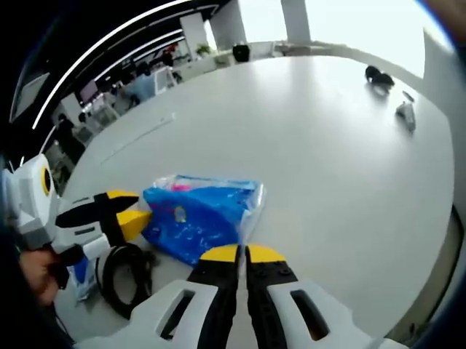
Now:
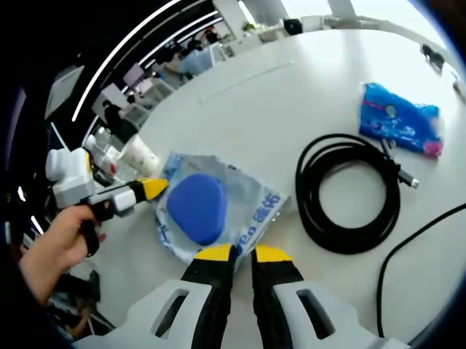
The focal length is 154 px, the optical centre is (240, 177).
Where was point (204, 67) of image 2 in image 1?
[147, 95]
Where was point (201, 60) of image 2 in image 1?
[145, 87]
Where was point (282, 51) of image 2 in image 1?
[185, 96]
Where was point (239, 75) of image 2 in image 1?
[134, 132]
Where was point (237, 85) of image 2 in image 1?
[125, 148]
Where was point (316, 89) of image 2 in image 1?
[153, 169]
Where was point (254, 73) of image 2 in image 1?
[141, 133]
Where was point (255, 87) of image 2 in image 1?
[128, 157]
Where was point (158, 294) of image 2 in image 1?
on the gripper
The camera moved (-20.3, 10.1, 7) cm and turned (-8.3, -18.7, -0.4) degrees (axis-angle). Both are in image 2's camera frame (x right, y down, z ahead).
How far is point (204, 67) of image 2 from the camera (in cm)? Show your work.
Same point in image 1: (147, 95)
Lens distortion: too large to triangulate
Depth by eye ≈ 161.0 cm
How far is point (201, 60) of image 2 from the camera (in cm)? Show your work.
Same point in image 1: (145, 87)
Lens distortion: too large to triangulate
Depth by eye ≈ 153.0 cm
